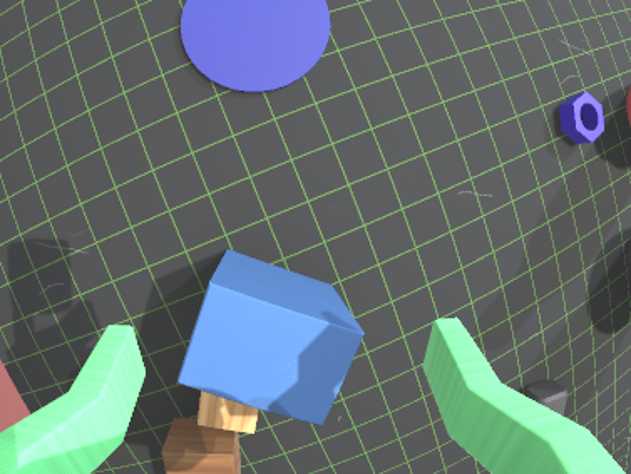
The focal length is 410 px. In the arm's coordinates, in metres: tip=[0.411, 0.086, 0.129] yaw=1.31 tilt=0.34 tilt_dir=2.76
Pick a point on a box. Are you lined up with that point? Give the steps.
Box: at (271, 340)
Spot straight below the gripper: (279, 316)
Offset right in the image ≈ -0.003 m
Offset up in the image ≈ -0.010 m
Image right, in the arm's axes = (cos(yaw), sin(yaw)) = (cos(1.31), sin(1.31)) = (0.258, 0.966)
Image up, in the arm's axes = (-sin(yaw), cos(yaw)) = (-0.966, 0.258)
Move = offset right × image right + offset up × image up = -0.003 × (0.258, 0.966) + (-0.010) × (-0.966, 0.258) = (0.009, -0.005) m
Goal = tip + move = (0.411, 0.086) + (0.009, -0.005) = (0.420, 0.081) m
Length of the move = √(0.009² + (-0.005)²) = 0.010 m
Lined up (within 0.02 m)? 0.010 < 0.02, so yes
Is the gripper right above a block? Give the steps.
Block: at (201, 463)
Spot straight below the gripper: (279, 316)
Offset right in the image ≈ -0.046 m
Offset up in the image ≈ -0.107 m
Image right, in the arm's axes = (cos(yaw), sin(yaw)) = (cos(1.31), sin(1.31)) = (0.258, 0.966)
Image up, in the arm's axes = (-sin(yaw), cos(yaw)) = (-0.966, 0.258)
Move = offset right × image right + offset up × image up = -0.046 × (0.258, 0.966) + (-0.107) × (-0.966, 0.258) = (0.091, -0.072) m
Goal = tip + move = (0.411, 0.086) + (0.091, -0.072) = (0.502, 0.014) m
Length of the move = √(0.091² + (-0.072)²) = 0.116 m
Lined up (within 0.02 m)? 0.116 ≥ 0.02, so no
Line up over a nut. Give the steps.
Nut: at (588, 116)
Spot straight below the gripper: (279, 316)
Offset right in the image ≈ 0.237 m
Offset up in the image ≈ 0.102 m
Image right, in the arm's axes = (cos(yaw), sin(yaw)) = (cos(1.31), sin(1.31)) = (0.258, 0.966)
Image up, in the arm's axes = (-sin(yaw), cos(yaw)) = (-0.966, 0.258)
Move = offset right × image right + offset up × image up = 0.237 × (0.258, 0.966) + 0.102 × (-0.966, 0.258) = (-0.037, 0.255) m
Goal = tip + move = (0.411, 0.086) + (-0.037, 0.255) = (0.374, 0.341) m
Length of the move = √((-0.037)² + 0.255²) = 0.258 m
Already lined up (within 0.02 m)? 0.258 ≥ 0.02, so no
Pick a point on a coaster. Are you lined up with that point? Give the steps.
Coaster: at (255, 25)
Spot straight below the gripper: (279, 316)
Offset right in the image ≈ -0.007 m
Offset up in the image ≈ 0.148 m
Image right, in the arm's axes = (cos(yaw), sin(yaw)) = (cos(1.31), sin(1.31)) = (0.258, 0.966)
Image up, in the arm's axes = (-sin(yaw), cos(yaw)) = (-0.966, 0.258)
Move = offset right × image right + offset up × image up = -0.007 × (0.258, 0.966) + 0.148 × (-0.966, 0.258) = (-0.145, 0.031) m
Goal = tip + move = (0.411, 0.086) + (-0.145, 0.031) = (0.266, 0.117) m
Length of the move = √((-0.145)² + 0.031²) = 0.148 m
Lined up (within 0.02 m)? 0.148 ≥ 0.02, so no
